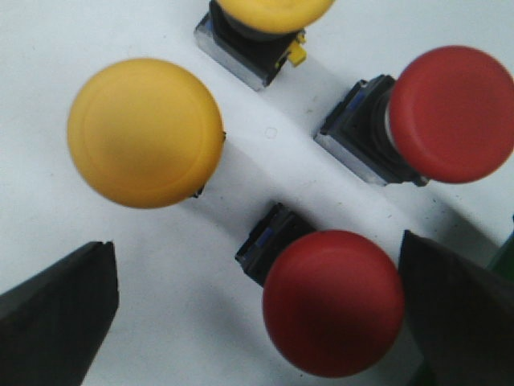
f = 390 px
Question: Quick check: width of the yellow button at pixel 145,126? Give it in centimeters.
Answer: About 3.8cm.

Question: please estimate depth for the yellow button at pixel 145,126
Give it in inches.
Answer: About 3.8in.

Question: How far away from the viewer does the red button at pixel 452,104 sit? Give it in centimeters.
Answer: About 10.7cm.

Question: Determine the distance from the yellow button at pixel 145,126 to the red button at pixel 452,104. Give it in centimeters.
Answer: About 8.1cm.

